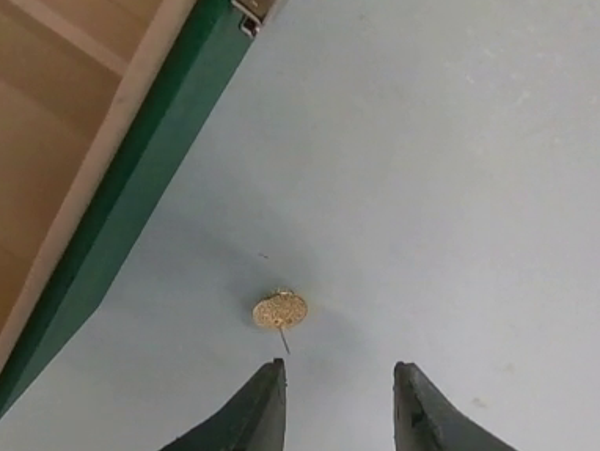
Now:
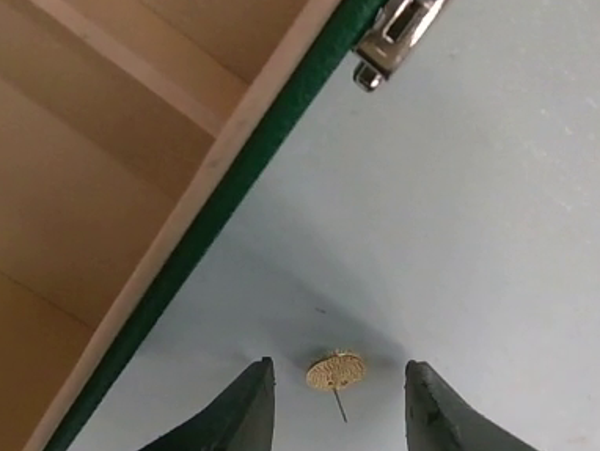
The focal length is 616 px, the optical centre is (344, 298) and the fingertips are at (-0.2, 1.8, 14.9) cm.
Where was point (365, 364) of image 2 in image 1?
[307, 303]
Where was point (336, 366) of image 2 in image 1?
[280, 305]
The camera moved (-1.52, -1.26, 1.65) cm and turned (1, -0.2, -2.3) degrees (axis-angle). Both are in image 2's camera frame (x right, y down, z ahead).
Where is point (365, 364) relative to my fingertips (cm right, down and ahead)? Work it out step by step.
In image 1: (307, 303)
Lens distortion: small
Without the rotation = (307, 303) rotated by (-1, 0.2, 2.3) degrees = (309, 312)
Disparity in x = 309 - 365 = -56 px
Pixels from centre = 309 - 344 = -35 px
Depth = (focal length * move right - pixels from centre * move ahead) / disparity = (616 * (-1.52) - (-35) * 1.65) / (-56) = (-936.32 - (-57.75)) / (-56) = -878.57 / (-56) = 15.7 cm
Right of the camera = (x - centre x) * depth / focal length = (365 - 344) * 15.7 / 616 = 0.5 cm
Down from the camera = (y - centre y) * depth / focal length = (364 - 298) * 15.7 / 616 = 1.7 cm
Offset = (right, down, depth) - fingertips = (0.5, 1.7, 15.7) - (-0.2, 1.8, 14.9) = (0.7, -0.1, 0.8) cm
If I closed now, would that point be between the fingertips? maybe
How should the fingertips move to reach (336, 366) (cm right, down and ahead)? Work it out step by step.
In image 1: (280, 305)
Lens distortion: small
Without the rotation = (280, 305) rotated by (-1, 0.2, 2.3) degrees = (282, 313)
Disparity in x = 282 - 336 = -54 px
Pixels from centre = 282 - 344 = -62 px
Depth = (focal length * move right - pixels from centre * move ahead) / disparity = (616 * (-1.52) - (-62) * 1.65) / (-54) = (-936.32 - (-102.3)) / (-54) = -834.02 / (-54) = 15.4 cm
Right of the camera = (x - centre x) * depth / focal length = (336 - 344) * 15.4 / 616 = -0.2 cm
Down from the camera = (y - centre y) * depth / focal length = (366 - 298) * 15.4 / 616 = 1.7 cm
Offset = (right, down, depth) - fingertips = (-0.2, 1.7, 15.4) - (-0.2, 1.8, 14.9) = (0.0, -0.1, 0.5) cm
If I closed now, would that point be between the fingertips? yes
